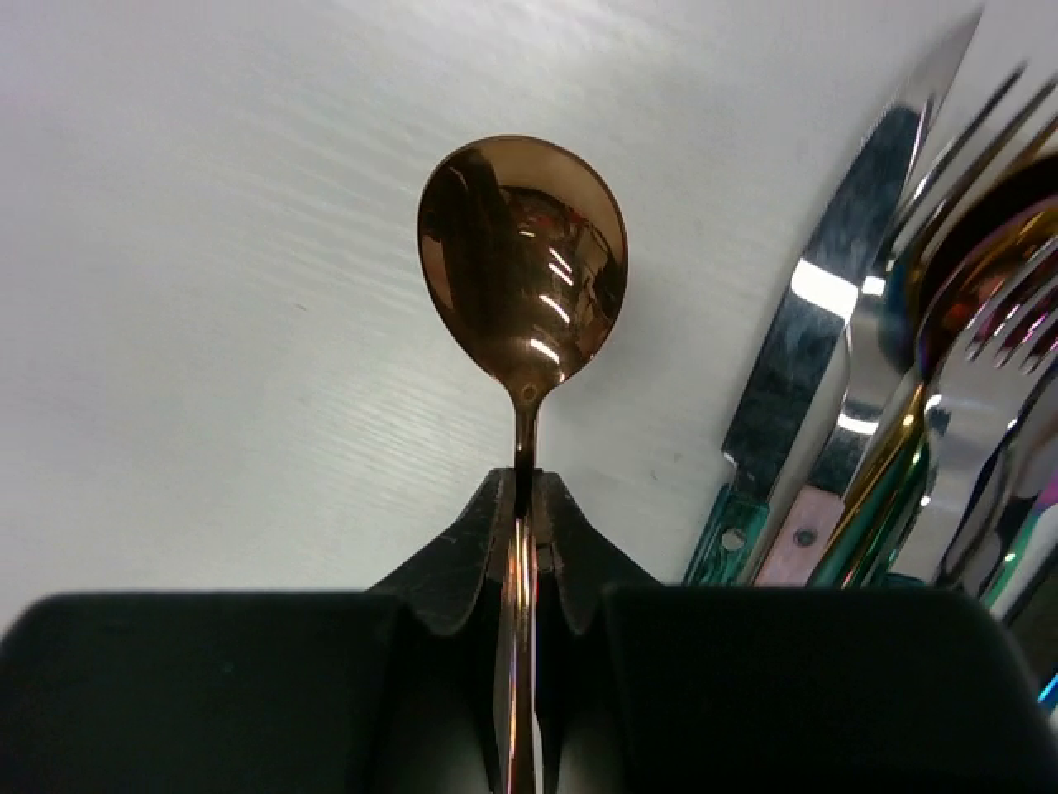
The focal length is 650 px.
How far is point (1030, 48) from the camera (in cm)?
14.0
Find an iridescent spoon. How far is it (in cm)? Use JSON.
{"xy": [523, 248], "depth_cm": 12.3}
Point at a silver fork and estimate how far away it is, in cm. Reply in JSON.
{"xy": [986, 379], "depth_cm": 15.5}
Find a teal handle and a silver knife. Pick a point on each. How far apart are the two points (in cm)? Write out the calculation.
Teal handle: at (724, 545), depth ≈ 17.4 cm
Silver knife: at (814, 313), depth ≈ 15.8 cm
Gap across the image ≈ 6.2 cm
Depth gap = 17.4 - 15.8 = 1.6 cm
Total distance = √(gap across the image² + depth gap²) = √(6.2² + 1.6²) = 6.4 cm
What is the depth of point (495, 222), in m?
0.122
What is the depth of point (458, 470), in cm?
18.2
